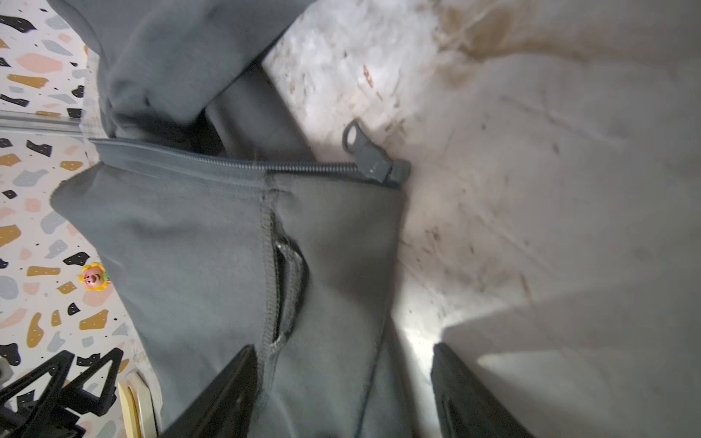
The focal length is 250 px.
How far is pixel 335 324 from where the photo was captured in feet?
0.36

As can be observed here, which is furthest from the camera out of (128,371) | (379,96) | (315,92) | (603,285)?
(128,371)

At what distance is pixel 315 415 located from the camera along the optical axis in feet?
0.39

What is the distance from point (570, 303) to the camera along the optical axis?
69 millimetres

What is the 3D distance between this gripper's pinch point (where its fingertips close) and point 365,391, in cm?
2.3

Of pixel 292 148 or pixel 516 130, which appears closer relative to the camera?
pixel 516 130

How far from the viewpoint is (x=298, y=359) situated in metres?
0.12

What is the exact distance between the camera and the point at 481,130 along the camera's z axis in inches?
3.02

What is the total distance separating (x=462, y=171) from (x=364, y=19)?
6.8 cm

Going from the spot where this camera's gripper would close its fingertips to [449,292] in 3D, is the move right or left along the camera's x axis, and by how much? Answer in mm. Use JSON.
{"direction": "right", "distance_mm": 39}

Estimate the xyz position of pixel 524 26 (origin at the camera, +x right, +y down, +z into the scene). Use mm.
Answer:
(49, -49, 67)

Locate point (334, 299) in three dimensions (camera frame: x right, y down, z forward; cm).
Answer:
(-0.5, 3.4, 10.8)

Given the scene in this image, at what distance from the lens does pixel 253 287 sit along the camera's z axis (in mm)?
130

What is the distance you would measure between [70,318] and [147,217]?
2.370 feet

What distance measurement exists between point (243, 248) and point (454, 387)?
10.7 cm

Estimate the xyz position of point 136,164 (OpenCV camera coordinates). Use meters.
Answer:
(-0.128, -0.030, 0.150)

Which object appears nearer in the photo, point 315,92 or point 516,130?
point 516,130

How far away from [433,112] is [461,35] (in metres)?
0.02

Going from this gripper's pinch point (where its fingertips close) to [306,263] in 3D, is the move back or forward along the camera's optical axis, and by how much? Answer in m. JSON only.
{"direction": "forward", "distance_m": 0.019}

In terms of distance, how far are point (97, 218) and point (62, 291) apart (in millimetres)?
671

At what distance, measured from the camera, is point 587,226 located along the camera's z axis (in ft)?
0.21

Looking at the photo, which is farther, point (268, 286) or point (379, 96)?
point (268, 286)

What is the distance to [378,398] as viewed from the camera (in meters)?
0.10

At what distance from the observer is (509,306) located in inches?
3.09

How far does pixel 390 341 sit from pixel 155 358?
19.1cm

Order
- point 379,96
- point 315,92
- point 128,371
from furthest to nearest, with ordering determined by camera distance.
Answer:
point 128,371 > point 315,92 > point 379,96

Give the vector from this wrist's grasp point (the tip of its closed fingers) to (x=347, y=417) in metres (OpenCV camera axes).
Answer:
(0.002, 0.032, 0.013)
